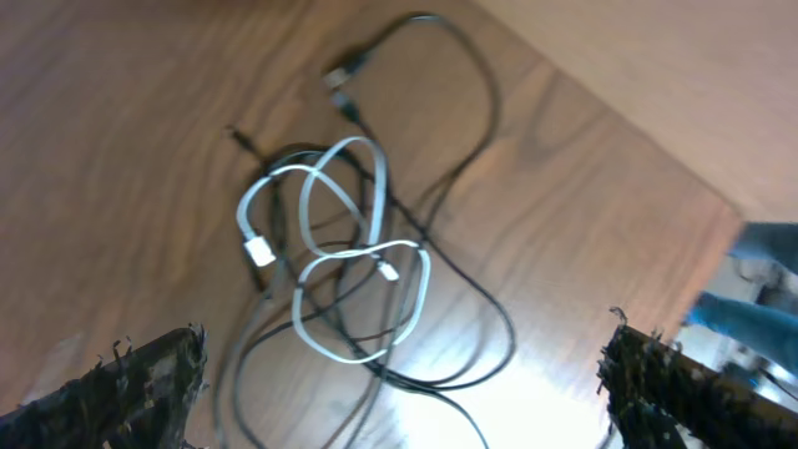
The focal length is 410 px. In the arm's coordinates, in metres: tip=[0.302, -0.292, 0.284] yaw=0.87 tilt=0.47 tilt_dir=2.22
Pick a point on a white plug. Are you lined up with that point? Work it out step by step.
White plug: at (256, 245)
Where the gripper would land: (362, 266)
Offset right in the picture ≈ -0.098 m
Offset up in the picture ≈ 0.020 m
Picture right, in the arm's axes = (cos(yaw), sin(yaw)) = (cos(0.87), sin(0.87)) = (0.645, 0.764)
Picture up, in the arm's axes = (-sin(yaw), cos(yaw)) = (-0.764, 0.645)
Move = offset right · picture right + offset up · picture up = -0.098 · (0.645, 0.764) + 0.020 · (-0.764, 0.645) = (-0.078, -0.062) m
Target = tip + move = (0.302, -0.292) + (-0.078, -0.062) = (0.224, -0.354) m
Distance to move = √((-0.078)² + (-0.062)²) = 0.100 m
Lined up (within 0.02 m)? 0.100 ≥ 0.02, so no
